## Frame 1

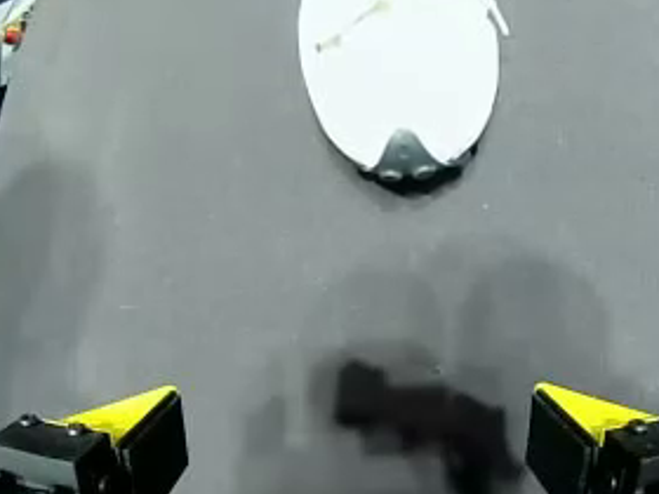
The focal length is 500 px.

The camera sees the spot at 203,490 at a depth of 239 mm.
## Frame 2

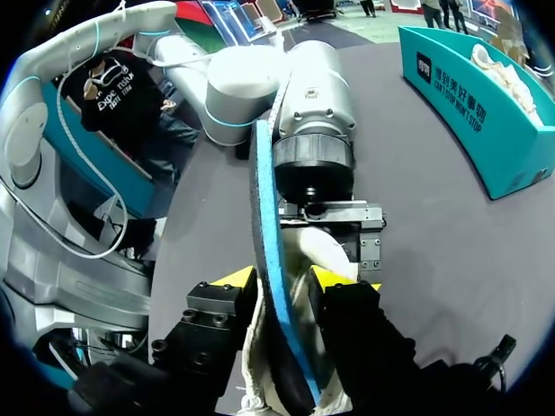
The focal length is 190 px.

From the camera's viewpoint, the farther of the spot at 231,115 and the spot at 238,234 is the spot at 238,234.
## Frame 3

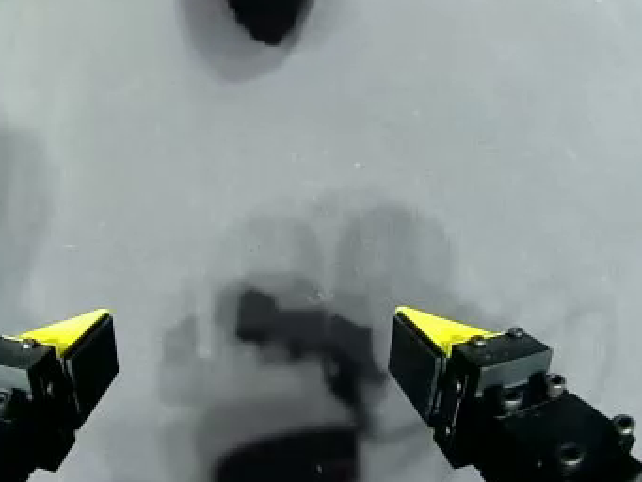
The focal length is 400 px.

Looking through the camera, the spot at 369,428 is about 231 mm away.
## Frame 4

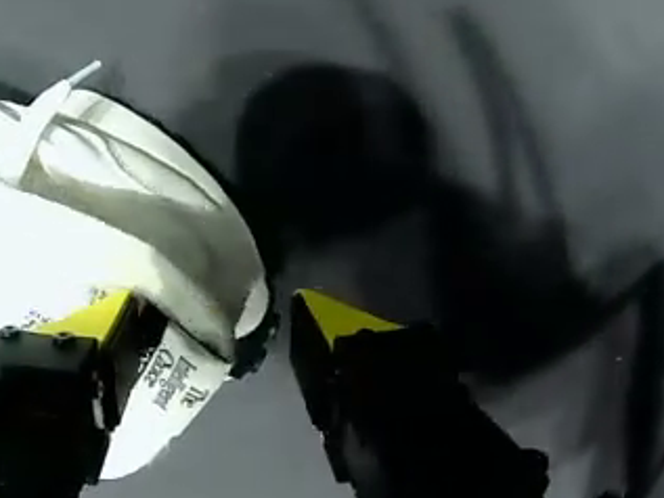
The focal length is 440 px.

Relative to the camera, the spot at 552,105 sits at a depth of 165 mm.
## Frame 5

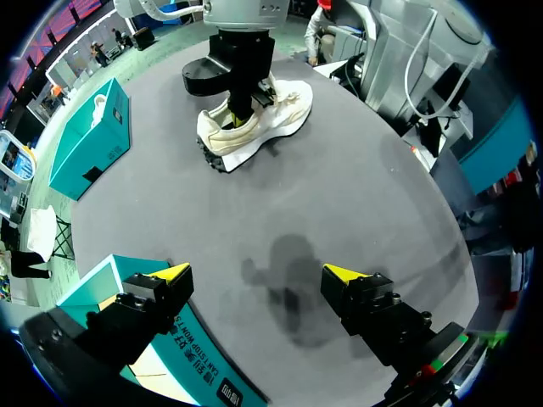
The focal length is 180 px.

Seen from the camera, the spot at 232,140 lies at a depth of 283 mm.
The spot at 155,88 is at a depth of 489 mm.
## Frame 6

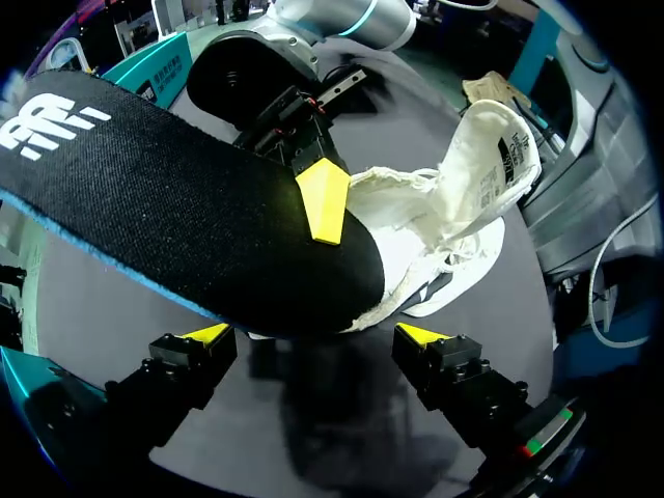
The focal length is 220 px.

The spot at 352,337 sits 182 mm from the camera.
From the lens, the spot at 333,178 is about 103 mm away.
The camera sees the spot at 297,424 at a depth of 148 mm.
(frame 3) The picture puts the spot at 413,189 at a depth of 250 mm.
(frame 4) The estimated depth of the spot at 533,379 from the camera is 207 mm.
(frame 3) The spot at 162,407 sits 231 mm from the camera.
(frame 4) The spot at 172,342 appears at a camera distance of 118 mm.
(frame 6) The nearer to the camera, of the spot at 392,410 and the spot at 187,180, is the spot at 187,180.
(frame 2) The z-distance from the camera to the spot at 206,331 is 65 mm.
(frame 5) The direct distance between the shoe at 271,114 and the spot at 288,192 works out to 144 mm.
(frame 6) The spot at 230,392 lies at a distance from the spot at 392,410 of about 148 mm.
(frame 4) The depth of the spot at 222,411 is 204 mm.
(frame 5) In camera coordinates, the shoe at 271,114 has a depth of 294 mm.
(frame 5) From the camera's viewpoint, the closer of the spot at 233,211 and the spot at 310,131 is the spot at 233,211.
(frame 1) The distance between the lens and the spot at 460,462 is 218 mm.
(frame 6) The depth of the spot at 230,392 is 154 mm.
